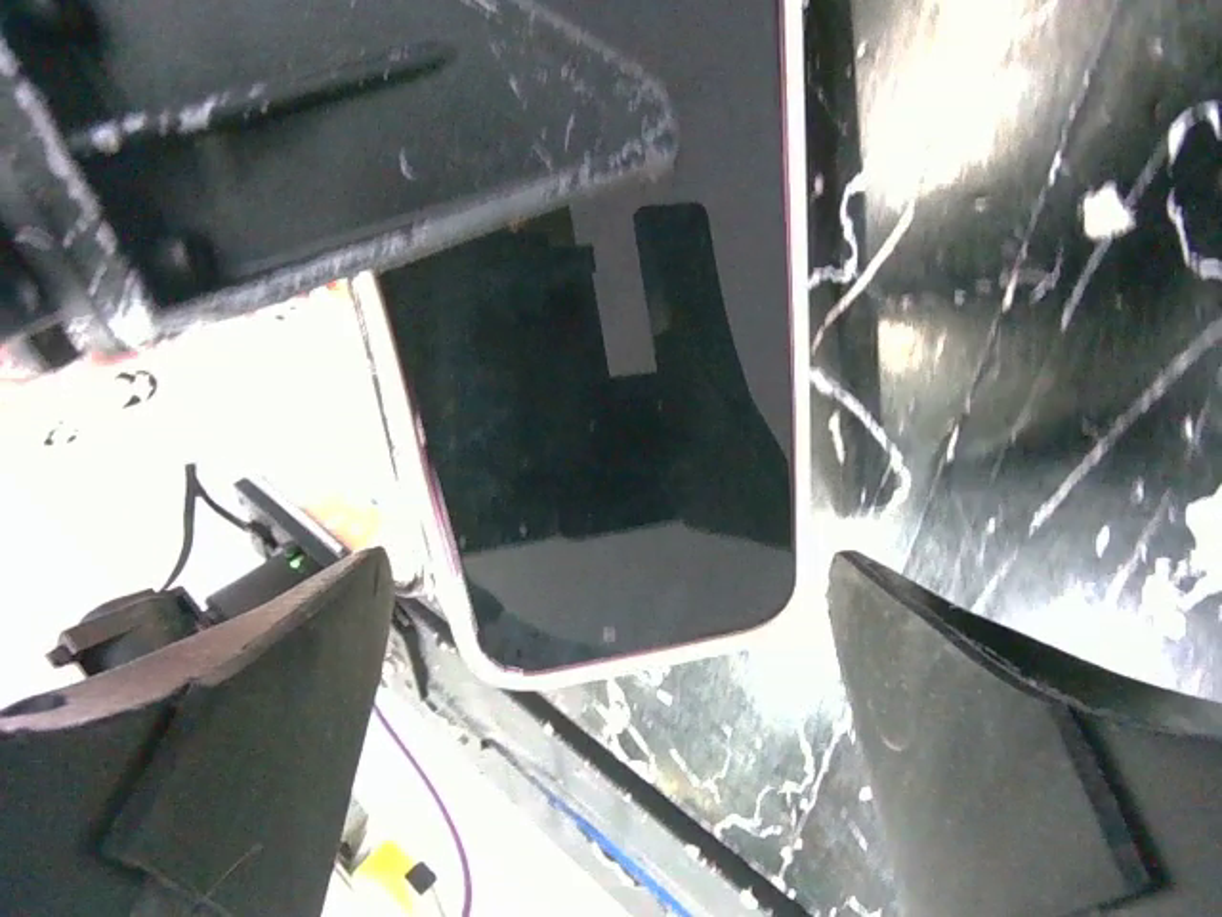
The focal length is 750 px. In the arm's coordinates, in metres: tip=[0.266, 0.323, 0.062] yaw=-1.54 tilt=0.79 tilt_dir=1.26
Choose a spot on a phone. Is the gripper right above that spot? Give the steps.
Phone: at (611, 421)
Going straight down, the gripper lands at: (609, 563)
Error right in the picture ≈ -0.005 m
Error up in the picture ≈ 0.028 m
Picture right, in the arm's axes = (cos(yaw), sin(yaw)) = (cos(-1.54), sin(-1.54)) = (0.031, -1.000)
Picture up, in the arm's axes = (-sin(yaw), cos(yaw)) = (1.000, 0.031)
Move = error right × picture right + error up × picture up = -0.005 × (0.031, -1.000) + 0.028 × (1.000, 0.031) = (0.028, 0.006) m
New position = tip + move = (0.266, 0.323) + (0.028, 0.006) = (0.294, 0.329) m
Length of the move = √(0.028² + 0.006²) = 0.029 m
Lined up (within 0.02 m)? 0.029 ≥ 0.02, so no
